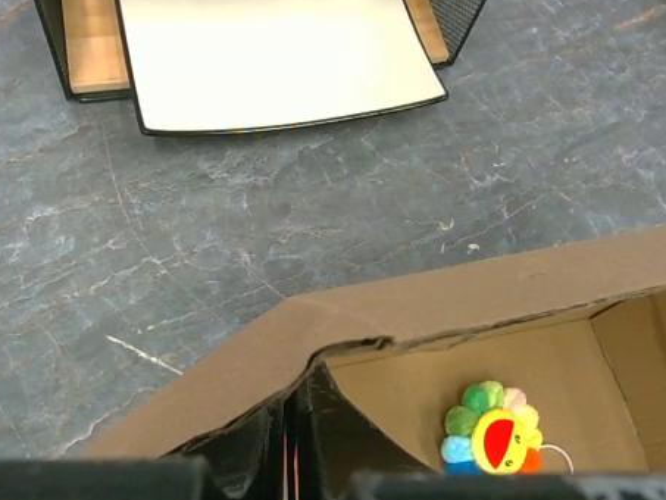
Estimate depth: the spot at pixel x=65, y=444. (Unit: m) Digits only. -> 0.312
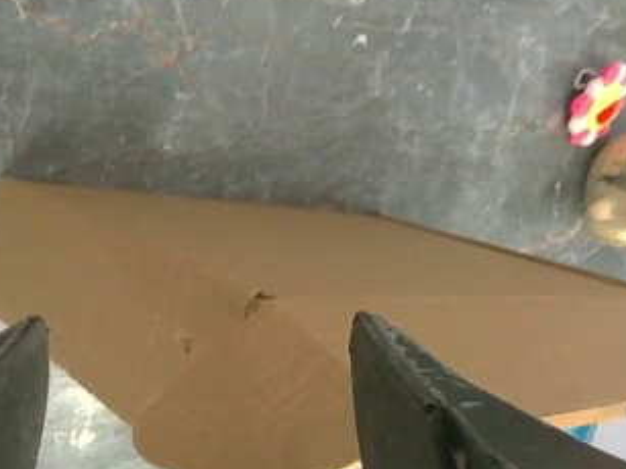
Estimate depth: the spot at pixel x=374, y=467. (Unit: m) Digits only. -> 0.129
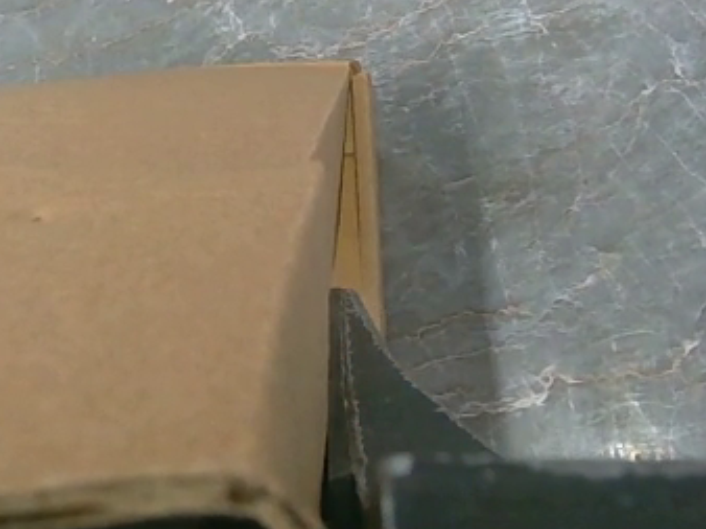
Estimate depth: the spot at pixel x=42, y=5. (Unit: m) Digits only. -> 0.352
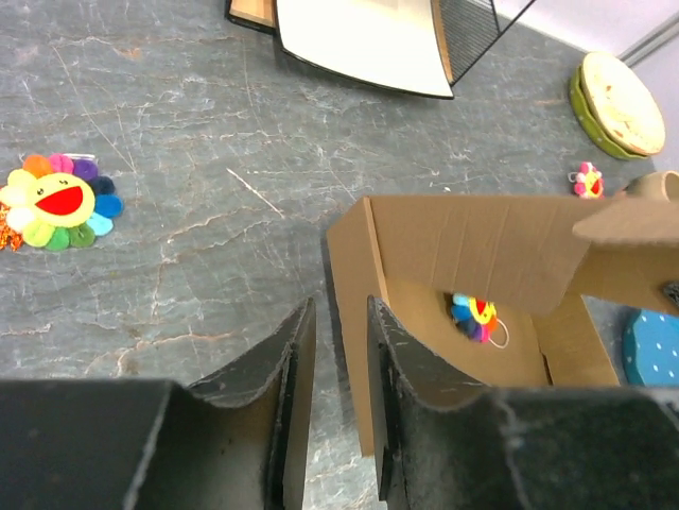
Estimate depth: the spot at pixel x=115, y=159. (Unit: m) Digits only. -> 0.336
